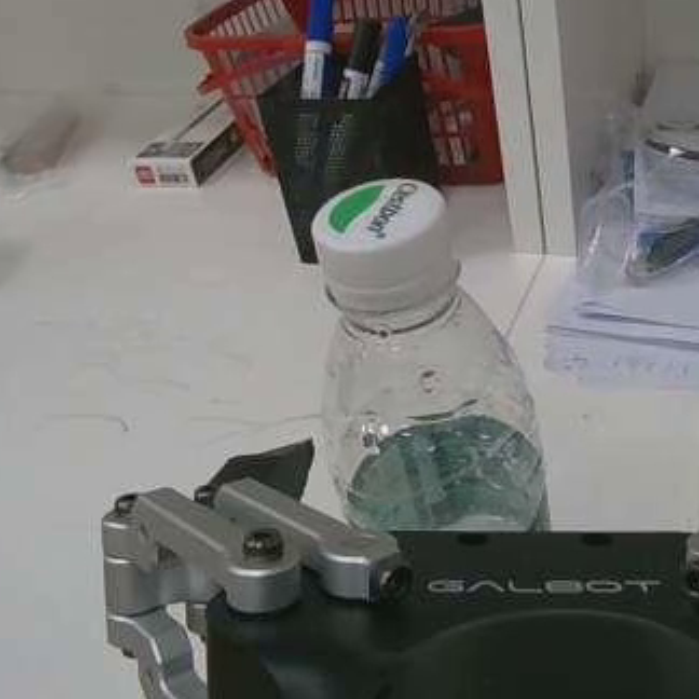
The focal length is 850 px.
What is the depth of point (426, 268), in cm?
19.5
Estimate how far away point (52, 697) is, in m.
0.30
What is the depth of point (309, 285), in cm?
50.5
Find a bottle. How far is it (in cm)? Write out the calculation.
Location: (430, 387)
Edges: (326, 360), (511, 351)
Size in the image = sqrt((511 - 326)^2 + (360 - 351)^2) = 185 px
True size ≈ 4.8 cm
Depth = focal length * true size / size in the image = 850 * 4.8 / 185 = 22.1 cm
